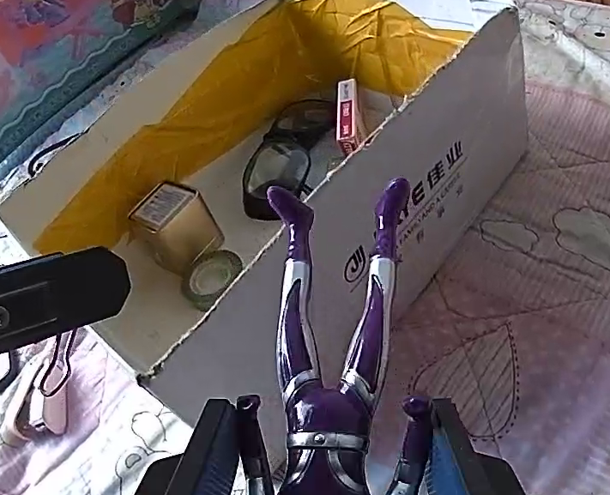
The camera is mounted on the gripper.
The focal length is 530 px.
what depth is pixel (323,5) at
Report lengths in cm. 40.7 cm.
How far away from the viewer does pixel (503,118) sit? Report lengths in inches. 12.3 in.
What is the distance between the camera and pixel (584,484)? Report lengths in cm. 20.5 cm.
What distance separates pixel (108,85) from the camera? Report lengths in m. 0.722 m.
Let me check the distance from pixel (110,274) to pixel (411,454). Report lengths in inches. 3.4 in.
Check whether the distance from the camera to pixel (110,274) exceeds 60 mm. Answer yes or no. Yes.
